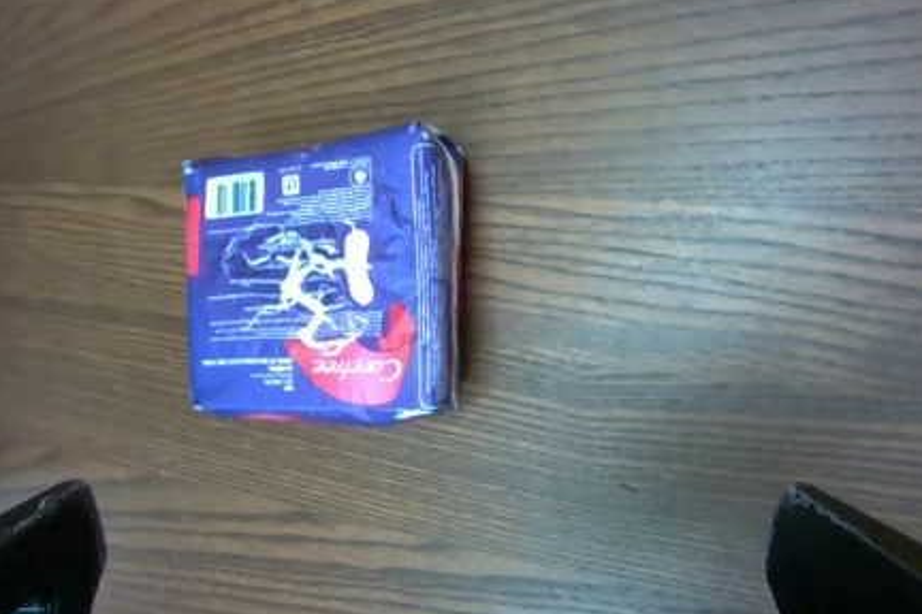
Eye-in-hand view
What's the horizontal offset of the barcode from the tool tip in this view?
About 9.0 centimetres left, I think.

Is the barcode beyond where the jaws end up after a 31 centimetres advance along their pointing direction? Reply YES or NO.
NO.

